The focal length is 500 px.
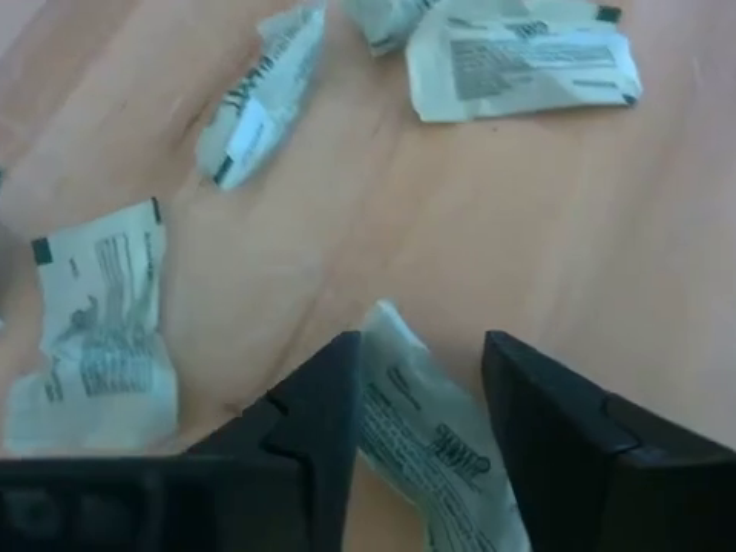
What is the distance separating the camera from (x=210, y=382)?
0.11 metres

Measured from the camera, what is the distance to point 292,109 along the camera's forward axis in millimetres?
128

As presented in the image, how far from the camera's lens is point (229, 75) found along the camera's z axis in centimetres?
13.9

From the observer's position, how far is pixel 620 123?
126 mm

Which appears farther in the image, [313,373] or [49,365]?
[49,365]

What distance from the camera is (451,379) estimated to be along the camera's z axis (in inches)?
4.16

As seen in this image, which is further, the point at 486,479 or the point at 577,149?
the point at 577,149

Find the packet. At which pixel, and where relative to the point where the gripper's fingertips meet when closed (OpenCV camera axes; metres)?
(393,361), offset (-0.009, 0.000, -0.003)

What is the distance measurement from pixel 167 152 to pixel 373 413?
0.280 feet

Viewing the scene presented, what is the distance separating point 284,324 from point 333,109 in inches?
2.31

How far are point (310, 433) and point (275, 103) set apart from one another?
0.09 metres

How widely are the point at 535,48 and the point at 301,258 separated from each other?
80 millimetres

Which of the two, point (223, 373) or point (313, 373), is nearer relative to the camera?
point (313, 373)

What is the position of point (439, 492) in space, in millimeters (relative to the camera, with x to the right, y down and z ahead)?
(14, 43, 98)

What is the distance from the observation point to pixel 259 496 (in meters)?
0.04

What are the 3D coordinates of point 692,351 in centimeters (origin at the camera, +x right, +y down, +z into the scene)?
(7.2, 1.7, 10.7)

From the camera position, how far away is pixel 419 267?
0.385ft

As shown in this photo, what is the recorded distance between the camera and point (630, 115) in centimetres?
12.6
